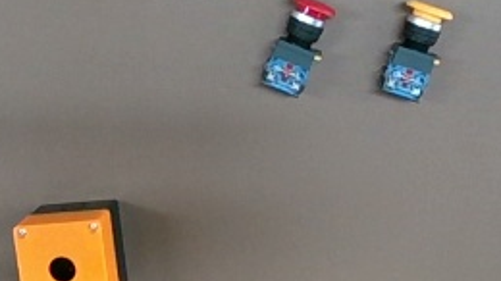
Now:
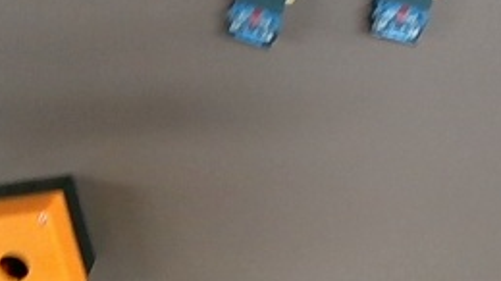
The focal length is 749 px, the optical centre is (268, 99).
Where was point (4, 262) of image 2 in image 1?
[55, 265]
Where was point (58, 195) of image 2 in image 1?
[106, 212]
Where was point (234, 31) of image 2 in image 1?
[269, 80]
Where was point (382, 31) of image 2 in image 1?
[391, 88]
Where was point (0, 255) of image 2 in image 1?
[53, 257]
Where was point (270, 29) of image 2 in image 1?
[299, 82]
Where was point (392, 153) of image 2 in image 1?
[394, 198]
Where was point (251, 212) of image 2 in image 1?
[269, 244]
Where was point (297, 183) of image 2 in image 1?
[311, 220]
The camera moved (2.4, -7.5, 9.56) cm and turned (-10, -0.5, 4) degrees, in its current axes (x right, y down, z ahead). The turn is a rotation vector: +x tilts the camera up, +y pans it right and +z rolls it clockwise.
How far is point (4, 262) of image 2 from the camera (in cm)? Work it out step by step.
In image 1: (55, 265)
Lens distortion: small
Corrected for the turn = (55, 265) rotated by (10, 0.5, -4) degrees = (74, 145)
Disparity in y = 145 - 262 = -117 px
Pixels from centre = 145 - 99 = 46 px
Depth = (focal length * move down - pixels from centre * move ahead) / disparity = (749 * (-7.5) - 46 * 9.56) / (-117) = (-5617.5 - 439.76) / (-117) = -6057.26 / (-117) = 51.8 cm
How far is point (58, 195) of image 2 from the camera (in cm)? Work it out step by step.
In image 1: (106, 212)
Lens distortion: small
Corrected for the turn = (106, 212) rotated by (10, 0.5, -4) degrees = (118, 91)
Disparity in y = 91 - 195 = -104 px
Pixels from centre = 91 - 99 = -8 px
Depth = (focal length * move down - pixels from centre * move ahead) / disparity = (749 * (-7.5) - (-8) * 9.56) / (-104) = (-5617.5 - (-76.48)) / (-104) = -5541.02 / (-104) = 53.3 cm
